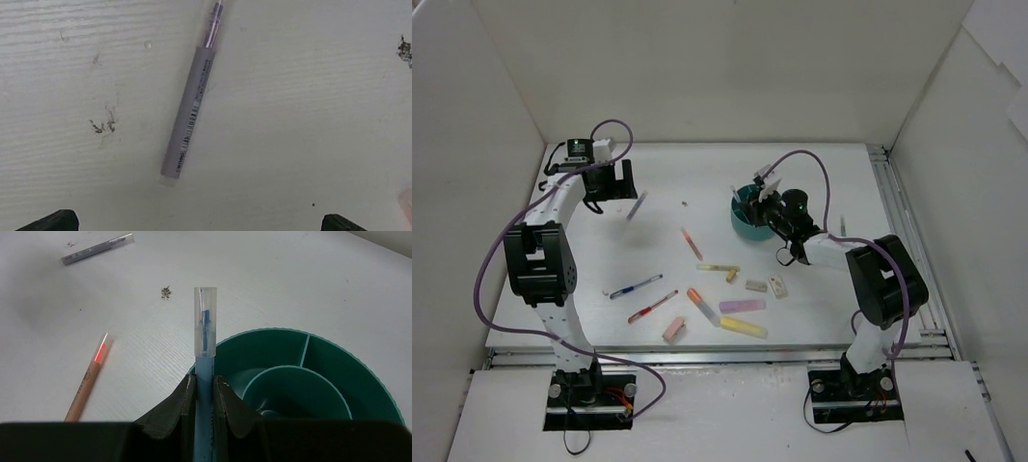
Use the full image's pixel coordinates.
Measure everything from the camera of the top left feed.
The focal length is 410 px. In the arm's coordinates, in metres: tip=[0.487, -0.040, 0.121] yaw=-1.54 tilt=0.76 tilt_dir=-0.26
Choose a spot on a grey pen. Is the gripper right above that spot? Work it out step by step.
Grey pen: at (195, 91)
Going straight down, the gripper lands at: (160, 177)
Offset right in the image ≈ 0.021 m
Offset up in the image ≈ 0.050 m
Image right, in the arm's axes = (cos(yaw), sin(yaw)) = (cos(-1.54), sin(-1.54)) = (0.031, -1.000)
Image up, in the arm's axes = (-sin(yaw), cos(yaw)) = (1.000, 0.031)
Move = offset right * image right + offset up * image up = 0.021 * (0.031, -1.000) + 0.050 * (1.000, 0.031) = (0.051, -0.019) m
Target = tip + move = (0.487, -0.040) + (0.051, -0.019) = (0.538, -0.059) m
Length of the move = sqrt(0.051^2 + (-0.019)^2) = 0.054 m
Lined up (within 0.02 m)? 0.054 >= 0.02, so no
